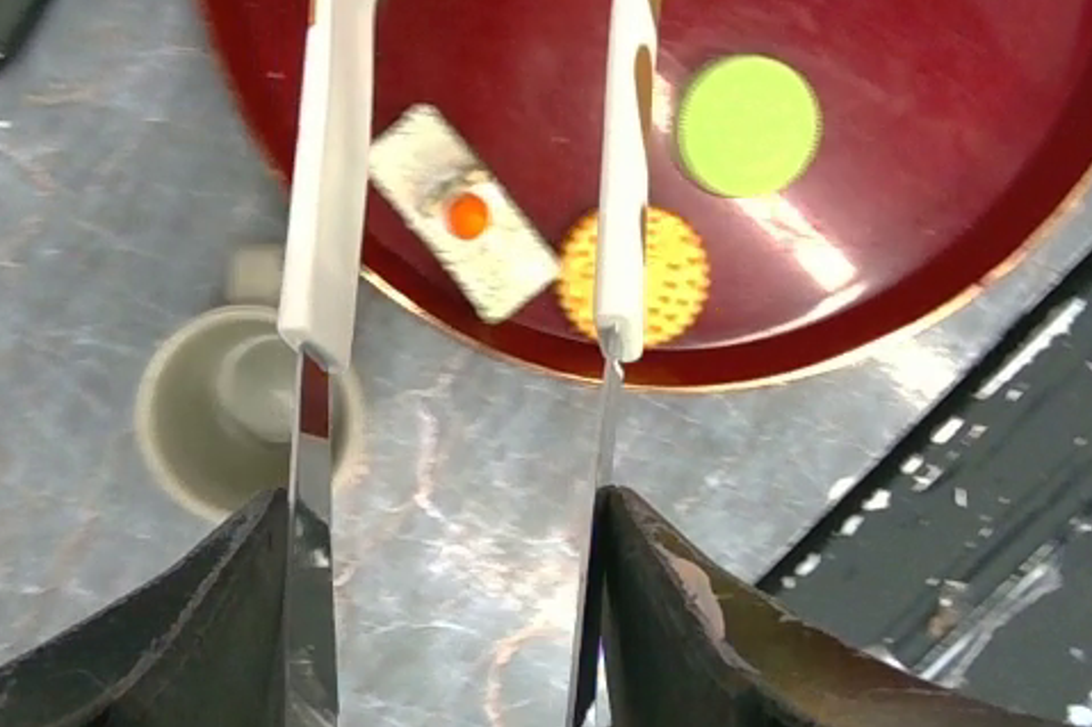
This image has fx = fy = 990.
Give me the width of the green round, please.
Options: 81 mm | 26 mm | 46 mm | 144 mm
46 mm
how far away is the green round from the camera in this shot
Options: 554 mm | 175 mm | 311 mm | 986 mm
311 mm
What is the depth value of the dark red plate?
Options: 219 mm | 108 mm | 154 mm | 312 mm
312 mm
